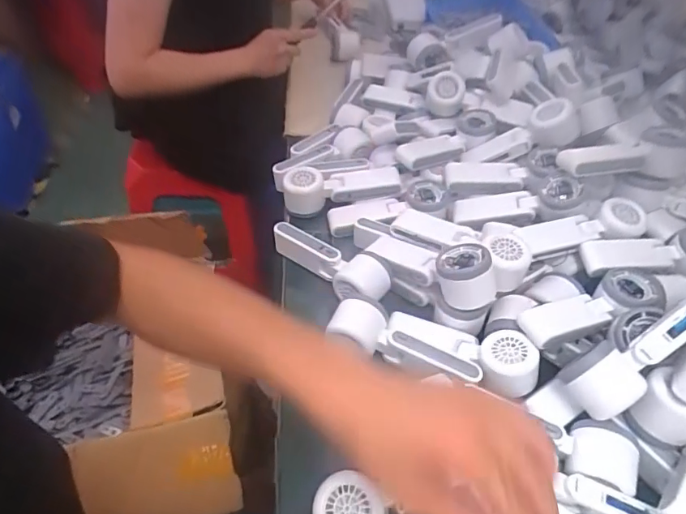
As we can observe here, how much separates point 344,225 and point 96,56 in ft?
5.198

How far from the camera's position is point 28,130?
60.84 inches

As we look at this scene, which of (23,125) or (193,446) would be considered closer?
(193,446)

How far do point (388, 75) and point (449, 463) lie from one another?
1.997 feet

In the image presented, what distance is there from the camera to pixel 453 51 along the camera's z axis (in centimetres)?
75.0

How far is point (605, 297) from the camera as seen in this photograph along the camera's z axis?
52.3 centimetres

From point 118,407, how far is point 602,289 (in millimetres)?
753

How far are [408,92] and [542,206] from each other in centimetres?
29.3

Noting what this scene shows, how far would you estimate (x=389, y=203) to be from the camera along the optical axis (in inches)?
25.97

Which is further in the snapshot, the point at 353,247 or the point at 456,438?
the point at 353,247

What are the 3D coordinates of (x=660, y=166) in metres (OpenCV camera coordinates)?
(0.391, -0.111, 0.593)

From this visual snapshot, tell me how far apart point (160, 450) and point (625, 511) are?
22.54 inches

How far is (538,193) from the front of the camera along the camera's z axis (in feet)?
1.972

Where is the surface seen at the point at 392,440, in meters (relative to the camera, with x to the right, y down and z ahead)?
(0.030, 0.109, 0.285)

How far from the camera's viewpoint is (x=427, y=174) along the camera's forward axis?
667 mm

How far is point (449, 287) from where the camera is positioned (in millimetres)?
545

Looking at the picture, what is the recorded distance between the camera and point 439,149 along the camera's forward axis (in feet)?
2.199

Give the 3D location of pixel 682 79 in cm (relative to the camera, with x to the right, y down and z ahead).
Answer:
(49.6, -25.9, 70.3)

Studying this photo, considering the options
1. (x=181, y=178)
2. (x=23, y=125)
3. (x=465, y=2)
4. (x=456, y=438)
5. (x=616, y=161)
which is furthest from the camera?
(x=23, y=125)

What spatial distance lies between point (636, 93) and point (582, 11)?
353mm

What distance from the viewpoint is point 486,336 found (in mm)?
517

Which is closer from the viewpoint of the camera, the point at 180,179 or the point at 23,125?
the point at 180,179

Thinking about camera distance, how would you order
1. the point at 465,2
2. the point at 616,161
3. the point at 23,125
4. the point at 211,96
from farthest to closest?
1. the point at 23,125
2. the point at 211,96
3. the point at 465,2
4. the point at 616,161
